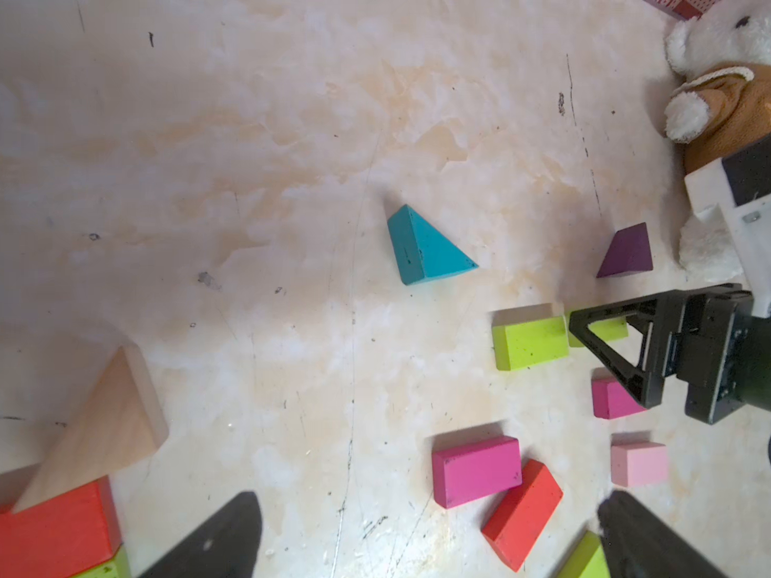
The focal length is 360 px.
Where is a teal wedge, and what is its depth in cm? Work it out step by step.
Location: (425, 250)
Edges: (401, 279), (441, 234)
Size in pixels = sqrt((441 - 401)^2 + (279 - 234)^2) = 60 px
Physical size ≈ 3.6 cm
Depth = focal length * physical size / size in pixels = 360 * 3.6 / 60 = 21.6 cm
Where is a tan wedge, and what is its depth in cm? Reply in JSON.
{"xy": [105, 425], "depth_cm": 12.8}
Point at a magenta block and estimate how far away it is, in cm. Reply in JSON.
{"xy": [613, 402], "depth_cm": 29.2}
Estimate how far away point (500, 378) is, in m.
0.257
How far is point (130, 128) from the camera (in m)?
0.164
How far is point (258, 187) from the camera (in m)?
0.189
